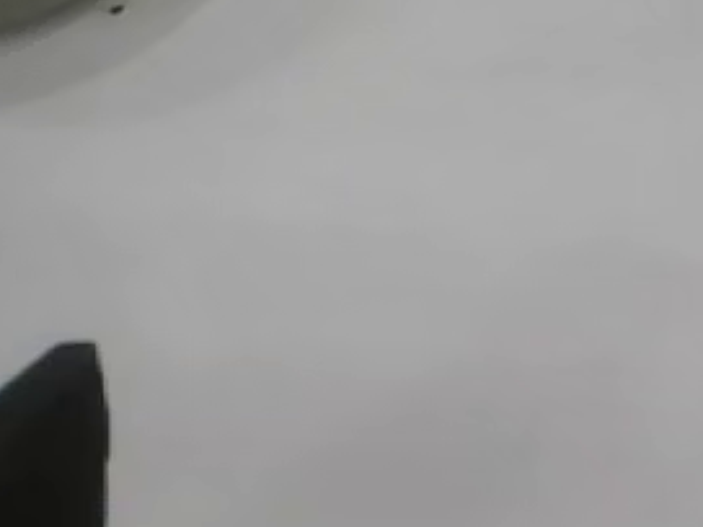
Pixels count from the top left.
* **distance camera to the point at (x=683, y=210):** 39.3 cm
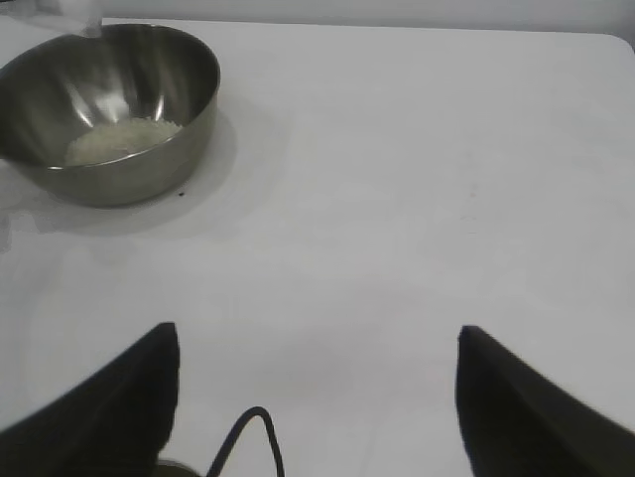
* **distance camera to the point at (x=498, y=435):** 9.9 cm
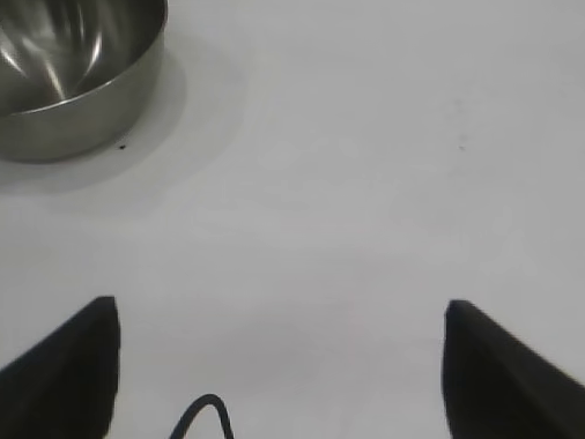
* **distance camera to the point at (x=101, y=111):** 40.3 cm
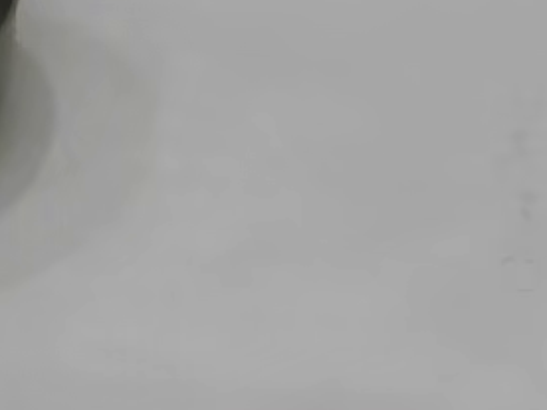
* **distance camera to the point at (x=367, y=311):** 41.8 cm
